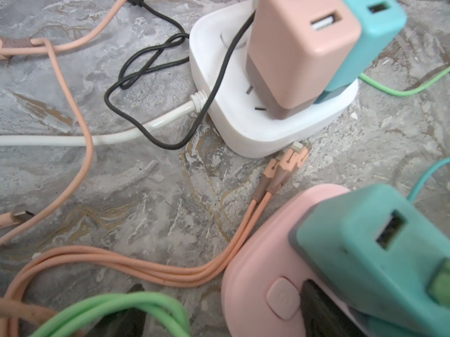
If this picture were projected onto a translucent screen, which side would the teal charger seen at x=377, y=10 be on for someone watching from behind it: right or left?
Left
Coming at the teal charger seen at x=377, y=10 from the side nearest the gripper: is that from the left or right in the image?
Left
